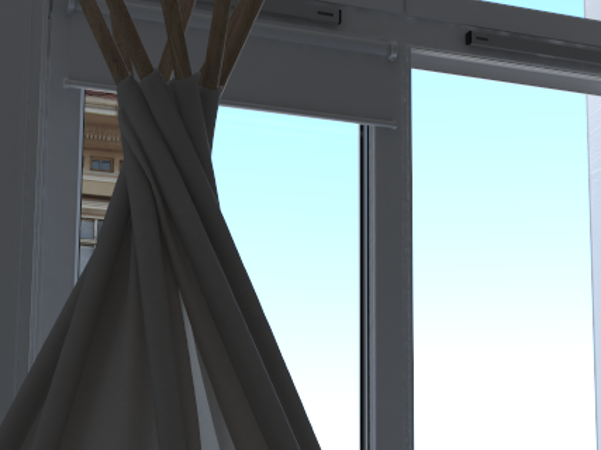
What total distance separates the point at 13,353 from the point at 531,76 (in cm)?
114

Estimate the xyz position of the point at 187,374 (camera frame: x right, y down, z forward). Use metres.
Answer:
(-0.10, 0.13, 1.08)

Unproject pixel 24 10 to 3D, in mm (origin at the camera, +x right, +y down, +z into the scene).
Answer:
(-397, -307, 1853)

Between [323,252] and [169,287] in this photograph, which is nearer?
[169,287]

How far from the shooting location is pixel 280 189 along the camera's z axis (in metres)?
2.11

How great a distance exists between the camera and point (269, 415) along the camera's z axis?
107 centimetres

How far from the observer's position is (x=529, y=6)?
2.36 meters

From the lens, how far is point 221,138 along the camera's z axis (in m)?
2.10

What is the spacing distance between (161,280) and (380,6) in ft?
4.06

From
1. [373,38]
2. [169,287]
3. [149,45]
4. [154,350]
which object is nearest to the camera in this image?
[154,350]

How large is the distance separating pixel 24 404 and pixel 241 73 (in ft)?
3.49

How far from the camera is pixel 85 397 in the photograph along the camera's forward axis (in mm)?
1097

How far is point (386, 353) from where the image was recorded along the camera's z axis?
82.2 inches

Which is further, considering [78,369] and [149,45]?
[149,45]

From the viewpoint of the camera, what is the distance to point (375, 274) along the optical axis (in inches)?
83.2

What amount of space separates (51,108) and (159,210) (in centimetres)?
89

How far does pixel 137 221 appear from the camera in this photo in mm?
1143

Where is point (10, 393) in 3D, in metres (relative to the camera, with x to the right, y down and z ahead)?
(-0.40, 0.23, 1.72)

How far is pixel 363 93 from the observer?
85.5 inches

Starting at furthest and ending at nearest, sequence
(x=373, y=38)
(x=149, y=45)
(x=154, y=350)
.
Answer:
1. (x=373, y=38)
2. (x=149, y=45)
3. (x=154, y=350)

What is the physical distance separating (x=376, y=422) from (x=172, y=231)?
0.98 metres

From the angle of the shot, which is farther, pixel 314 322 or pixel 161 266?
pixel 314 322

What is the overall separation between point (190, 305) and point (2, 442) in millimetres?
209
